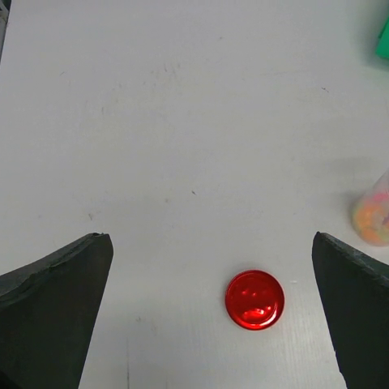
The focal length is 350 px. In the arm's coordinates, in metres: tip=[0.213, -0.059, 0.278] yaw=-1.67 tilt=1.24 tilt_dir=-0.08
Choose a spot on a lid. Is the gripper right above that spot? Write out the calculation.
Lid: pixel (255, 298)
Going straight down, the gripper lands at: (226, 297)
Offset right in the picture ≈ 0.030 m
Offset up in the picture ≈ -0.001 m
Picture right, in the arm's axes = (cos(yaw), sin(yaw)) = (cos(-1.67), sin(-1.67)) = (-0.099, -0.995)
Picture up, in the arm's axes = (-sin(yaw), cos(yaw)) = (0.995, -0.099)
Move = offset right · picture right + offset up · picture up = 0.030 · (-0.099, -0.995) + (-0.001) · (0.995, -0.099) = (-0.004, -0.030) m
Target = tip + move = (0.213, -0.059) + (-0.004, -0.030) = (0.209, -0.089) m
Length of the move = √((-0.004)² + (-0.030)²) = 0.030 m
Lined up (within 0.02 m)? 0.030 ≥ 0.02, so no
